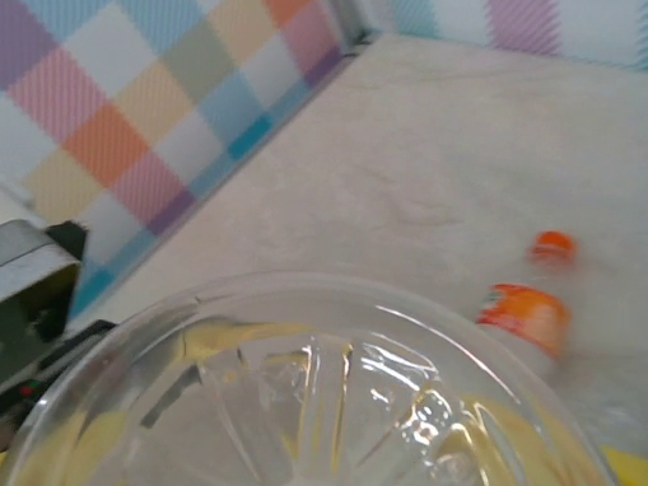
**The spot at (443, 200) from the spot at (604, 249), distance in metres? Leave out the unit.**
0.153

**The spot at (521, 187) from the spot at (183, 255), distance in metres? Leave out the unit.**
0.405

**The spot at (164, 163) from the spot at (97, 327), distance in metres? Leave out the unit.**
0.561

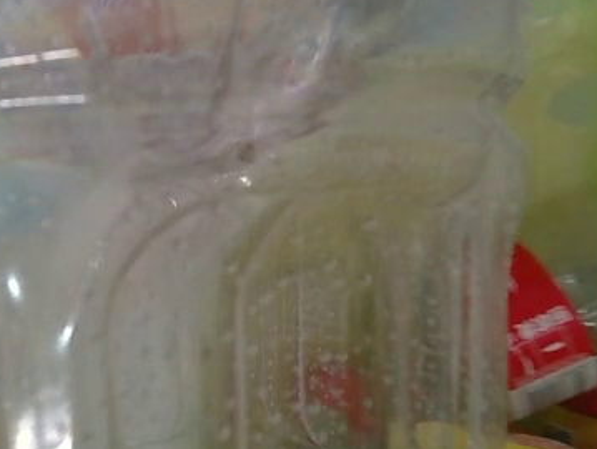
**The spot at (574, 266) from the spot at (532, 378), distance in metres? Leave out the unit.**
0.091

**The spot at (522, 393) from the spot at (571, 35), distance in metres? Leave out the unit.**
0.120

